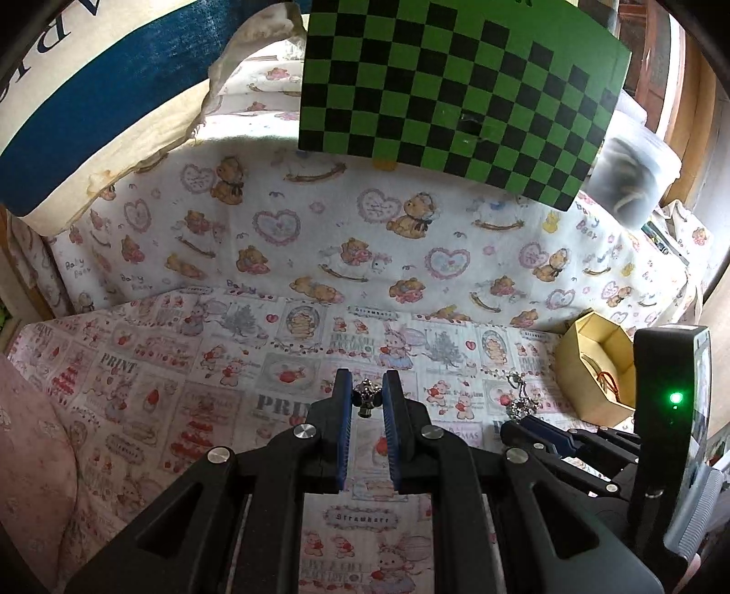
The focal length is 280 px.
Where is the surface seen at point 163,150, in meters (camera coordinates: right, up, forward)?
(-0.142, 0.110, 0.138)

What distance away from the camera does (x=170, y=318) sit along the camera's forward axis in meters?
0.21

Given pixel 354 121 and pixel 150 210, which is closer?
pixel 354 121

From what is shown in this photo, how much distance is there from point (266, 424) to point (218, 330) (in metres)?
0.09

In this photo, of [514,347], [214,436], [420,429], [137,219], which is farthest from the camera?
[514,347]

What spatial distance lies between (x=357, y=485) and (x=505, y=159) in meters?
0.21

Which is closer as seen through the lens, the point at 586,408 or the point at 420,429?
the point at 420,429

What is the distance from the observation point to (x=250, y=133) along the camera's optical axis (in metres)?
0.15

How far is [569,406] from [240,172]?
1.113ft

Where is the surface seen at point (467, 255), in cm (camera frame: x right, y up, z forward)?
(8.1, 3.9, 20.4)

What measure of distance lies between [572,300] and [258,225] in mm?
298

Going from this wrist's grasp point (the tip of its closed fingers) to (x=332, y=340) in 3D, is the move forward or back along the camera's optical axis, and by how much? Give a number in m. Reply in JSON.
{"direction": "forward", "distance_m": 0.088}

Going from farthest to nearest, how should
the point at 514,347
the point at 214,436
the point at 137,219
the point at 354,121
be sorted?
1. the point at 514,347
2. the point at 137,219
3. the point at 214,436
4. the point at 354,121

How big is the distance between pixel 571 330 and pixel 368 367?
0.688 feet

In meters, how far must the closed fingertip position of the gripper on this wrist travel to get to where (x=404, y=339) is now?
0.11

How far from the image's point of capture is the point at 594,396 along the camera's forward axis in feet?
0.59

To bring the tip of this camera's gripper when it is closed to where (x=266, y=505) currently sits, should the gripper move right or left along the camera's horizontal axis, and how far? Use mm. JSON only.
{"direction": "left", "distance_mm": 22}

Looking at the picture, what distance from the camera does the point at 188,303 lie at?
22.6cm

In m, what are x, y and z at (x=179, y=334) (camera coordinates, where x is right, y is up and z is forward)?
(-0.158, -0.025, 0.202)

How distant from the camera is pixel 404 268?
218 millimetres

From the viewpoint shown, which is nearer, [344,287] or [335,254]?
[335,254]

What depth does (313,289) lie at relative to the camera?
0.778ft

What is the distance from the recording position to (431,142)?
124 millimetres

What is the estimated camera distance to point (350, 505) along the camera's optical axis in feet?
0.45

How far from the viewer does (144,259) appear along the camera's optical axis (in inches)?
8.14

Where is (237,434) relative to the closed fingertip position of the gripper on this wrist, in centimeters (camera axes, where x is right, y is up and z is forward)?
(-8.2, -4.9, 2.5)

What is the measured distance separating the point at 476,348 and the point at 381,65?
227 millimetres
